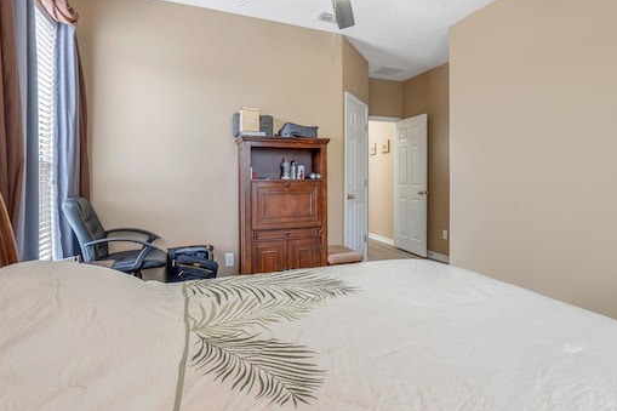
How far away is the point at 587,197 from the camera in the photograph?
2343 millimetres

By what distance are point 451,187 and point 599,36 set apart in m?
1.86

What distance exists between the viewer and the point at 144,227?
347 cm

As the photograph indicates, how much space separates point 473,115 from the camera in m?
3.37

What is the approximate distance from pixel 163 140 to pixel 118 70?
720 mm

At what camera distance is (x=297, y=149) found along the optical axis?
3.76 meters

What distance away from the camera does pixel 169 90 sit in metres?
3.43

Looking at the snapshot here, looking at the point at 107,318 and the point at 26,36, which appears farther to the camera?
the point at 26,36

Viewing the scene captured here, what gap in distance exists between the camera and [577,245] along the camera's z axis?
2438 mm

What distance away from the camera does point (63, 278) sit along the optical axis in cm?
123

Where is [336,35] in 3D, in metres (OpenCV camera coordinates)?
(0.34, -1.99, 3.92)

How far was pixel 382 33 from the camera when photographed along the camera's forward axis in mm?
3791

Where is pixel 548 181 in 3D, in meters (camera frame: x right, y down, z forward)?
(1.95, -0.20, 2.62)

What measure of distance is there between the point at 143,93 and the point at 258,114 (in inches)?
42.2

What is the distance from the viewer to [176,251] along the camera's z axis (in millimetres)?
3241

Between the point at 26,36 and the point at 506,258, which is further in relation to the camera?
the point at 506,258

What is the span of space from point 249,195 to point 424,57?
3.12m

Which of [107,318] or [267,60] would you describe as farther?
[267,60]

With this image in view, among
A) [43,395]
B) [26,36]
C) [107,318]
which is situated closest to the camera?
[43,395]

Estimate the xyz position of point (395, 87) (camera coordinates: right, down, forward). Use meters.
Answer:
(1.48, -1.98, 5.59)

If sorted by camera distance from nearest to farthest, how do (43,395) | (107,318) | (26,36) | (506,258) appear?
(43,395) < (107,318) < (26,36) < (506,258)

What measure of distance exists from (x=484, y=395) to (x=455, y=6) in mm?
3483

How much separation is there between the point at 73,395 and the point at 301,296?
783mm
